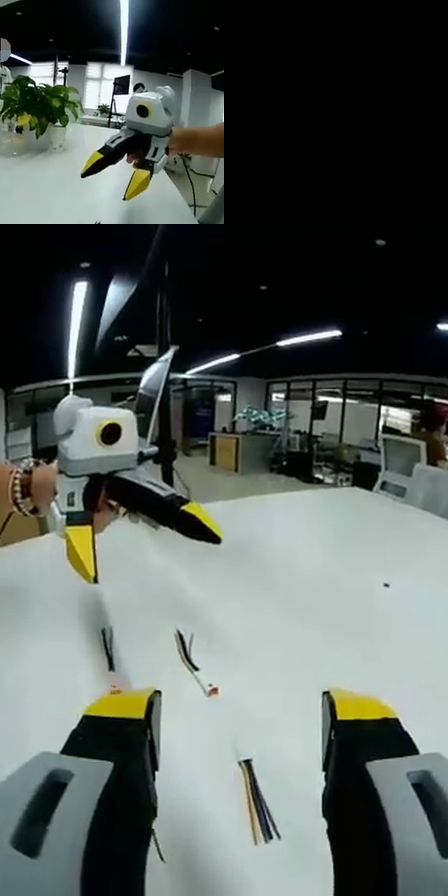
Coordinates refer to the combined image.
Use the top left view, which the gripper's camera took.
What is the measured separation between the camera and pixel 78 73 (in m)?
6.066

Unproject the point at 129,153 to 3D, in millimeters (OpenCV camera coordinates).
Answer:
(32, 71, 303)

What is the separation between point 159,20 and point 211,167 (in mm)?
3142

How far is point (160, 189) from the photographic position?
0.484 metres

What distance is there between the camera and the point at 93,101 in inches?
233.44

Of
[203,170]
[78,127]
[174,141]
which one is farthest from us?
[203,170]

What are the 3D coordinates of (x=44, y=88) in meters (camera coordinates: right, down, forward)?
(-0.278, -0.109, 0.698)

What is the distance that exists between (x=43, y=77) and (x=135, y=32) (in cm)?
341.2

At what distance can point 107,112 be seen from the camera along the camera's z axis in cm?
445.6

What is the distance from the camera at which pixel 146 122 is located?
28.9 cm

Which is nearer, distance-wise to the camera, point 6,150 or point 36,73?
point 6,150

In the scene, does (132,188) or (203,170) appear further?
(203,170)

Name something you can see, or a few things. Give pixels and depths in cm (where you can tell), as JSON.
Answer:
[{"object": "glass dish", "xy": [5, 142]}, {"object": "potted plant", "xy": [38, 108], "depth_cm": 65.6}]

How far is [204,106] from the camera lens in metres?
4.981

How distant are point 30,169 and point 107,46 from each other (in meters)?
4.807

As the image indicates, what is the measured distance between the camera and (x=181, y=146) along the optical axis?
0.338 m

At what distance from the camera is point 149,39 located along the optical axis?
401.1 cm

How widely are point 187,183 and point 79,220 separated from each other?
3.037m
